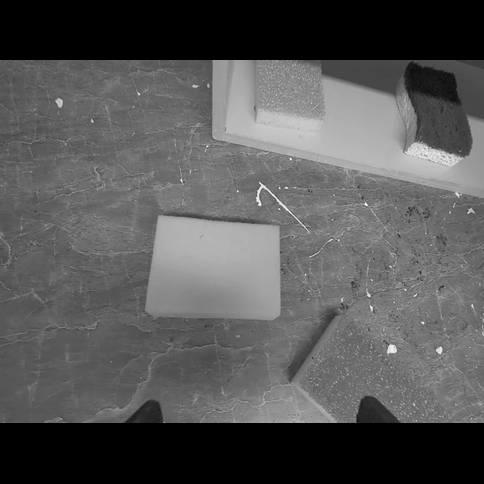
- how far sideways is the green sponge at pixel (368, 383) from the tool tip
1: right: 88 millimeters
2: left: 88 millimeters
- 1
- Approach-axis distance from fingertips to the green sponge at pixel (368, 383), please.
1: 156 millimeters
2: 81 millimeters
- 2
